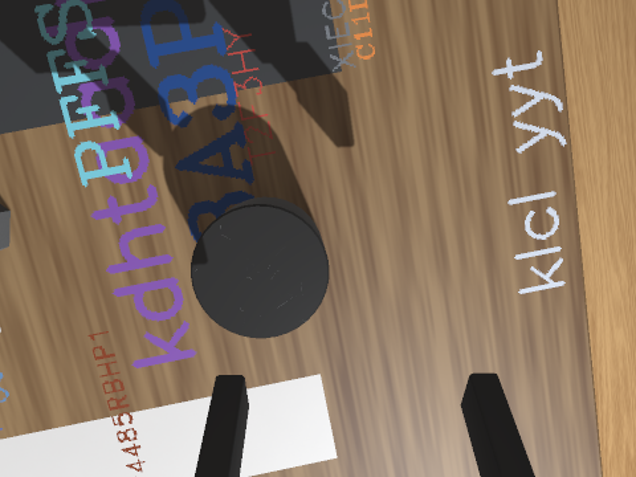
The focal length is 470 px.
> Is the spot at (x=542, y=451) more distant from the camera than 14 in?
Nope.
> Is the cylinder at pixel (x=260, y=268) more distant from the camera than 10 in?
Nope.
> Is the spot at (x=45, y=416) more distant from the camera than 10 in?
Nope.
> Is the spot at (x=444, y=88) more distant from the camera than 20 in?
Nope.
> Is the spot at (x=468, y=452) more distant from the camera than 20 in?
Nope.
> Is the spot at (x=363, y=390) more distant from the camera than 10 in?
Nope.
